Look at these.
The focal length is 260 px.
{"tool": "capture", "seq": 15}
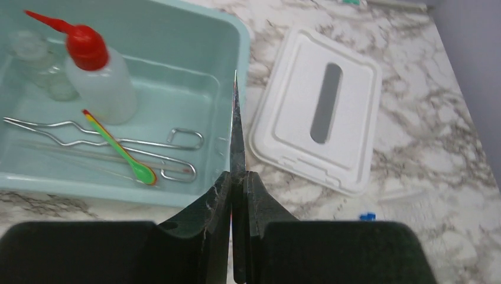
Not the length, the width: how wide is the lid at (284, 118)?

21.1 cm

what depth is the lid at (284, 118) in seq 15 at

41.6 cm

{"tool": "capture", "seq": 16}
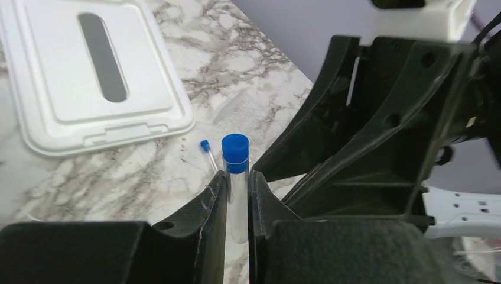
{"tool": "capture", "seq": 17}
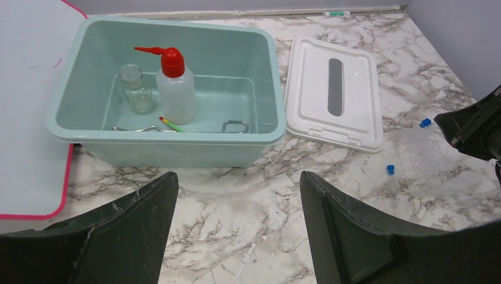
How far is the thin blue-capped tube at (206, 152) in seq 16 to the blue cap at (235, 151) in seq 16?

29.9 cm

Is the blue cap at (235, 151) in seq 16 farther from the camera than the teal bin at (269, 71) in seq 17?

no

